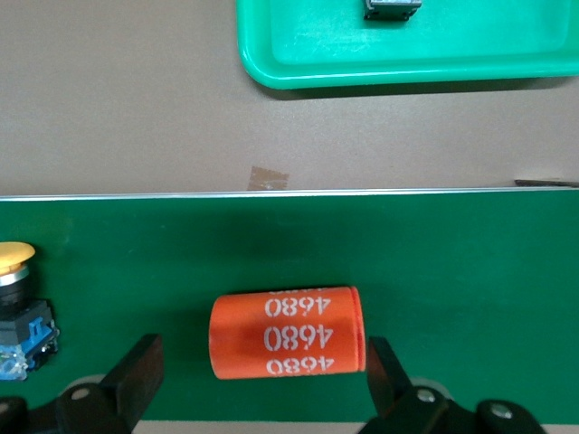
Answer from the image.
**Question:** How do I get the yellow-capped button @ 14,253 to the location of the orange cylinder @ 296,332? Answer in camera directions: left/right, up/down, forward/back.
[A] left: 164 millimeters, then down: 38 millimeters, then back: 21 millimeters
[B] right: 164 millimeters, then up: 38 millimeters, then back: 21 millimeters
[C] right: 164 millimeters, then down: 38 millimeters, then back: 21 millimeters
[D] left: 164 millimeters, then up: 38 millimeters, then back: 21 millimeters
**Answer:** C

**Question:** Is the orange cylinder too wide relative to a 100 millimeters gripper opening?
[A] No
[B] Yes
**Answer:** A

